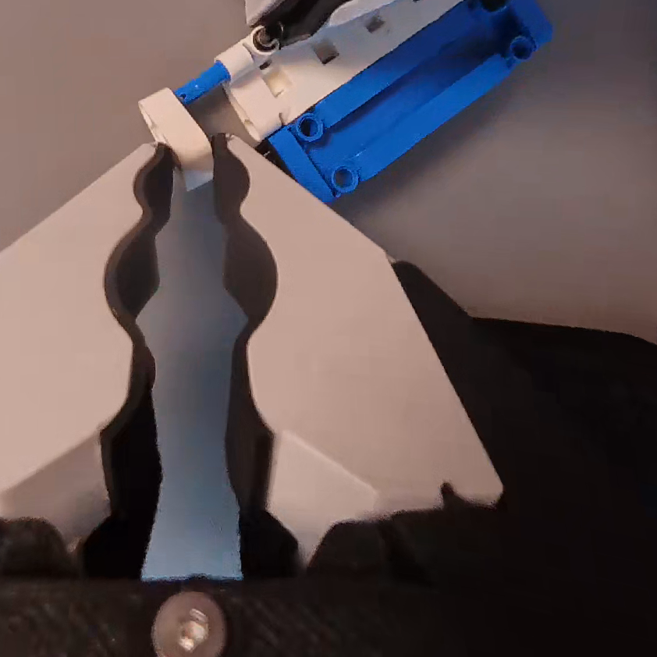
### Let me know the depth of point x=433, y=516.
Looks like 7.1 centimetres.

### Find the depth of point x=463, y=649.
Looks like 5.9 centimetres.

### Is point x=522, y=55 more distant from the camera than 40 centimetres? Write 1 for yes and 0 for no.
0

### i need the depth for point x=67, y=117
13.4 centimetres from the camera.

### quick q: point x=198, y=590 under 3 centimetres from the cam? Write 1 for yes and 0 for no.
0

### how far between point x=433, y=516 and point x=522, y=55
roughly 14.9 centimetres

